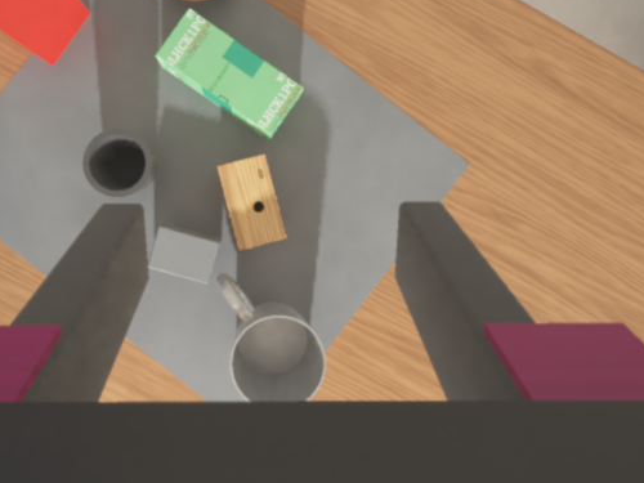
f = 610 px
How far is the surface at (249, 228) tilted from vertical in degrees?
90 degrees
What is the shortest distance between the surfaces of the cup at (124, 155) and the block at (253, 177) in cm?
5.1 cm
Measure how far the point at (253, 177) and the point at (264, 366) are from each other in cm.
16.9 cm
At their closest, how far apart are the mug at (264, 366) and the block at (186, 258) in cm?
0.6 cm
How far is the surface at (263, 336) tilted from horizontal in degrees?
0 degrees
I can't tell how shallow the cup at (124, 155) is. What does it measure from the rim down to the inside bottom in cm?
5.7 cm
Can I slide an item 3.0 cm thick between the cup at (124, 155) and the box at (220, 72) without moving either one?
yes
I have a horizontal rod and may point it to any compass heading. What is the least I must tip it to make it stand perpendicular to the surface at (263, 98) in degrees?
90 degrees
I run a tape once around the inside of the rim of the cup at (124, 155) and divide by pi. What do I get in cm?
4.4 cm
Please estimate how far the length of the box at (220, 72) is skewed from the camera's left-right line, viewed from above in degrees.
35 degrees
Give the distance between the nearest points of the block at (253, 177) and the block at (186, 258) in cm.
1.3 cm
